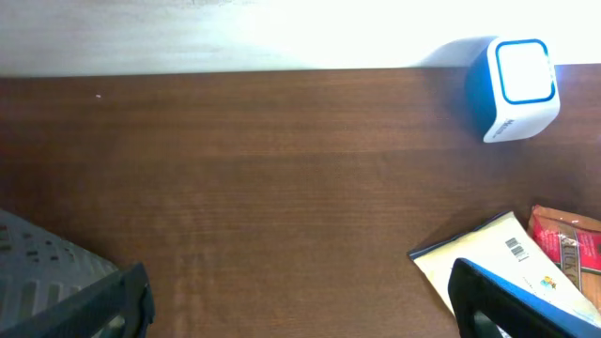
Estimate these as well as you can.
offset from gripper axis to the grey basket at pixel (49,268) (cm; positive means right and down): [-18, 9]
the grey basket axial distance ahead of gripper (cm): 9
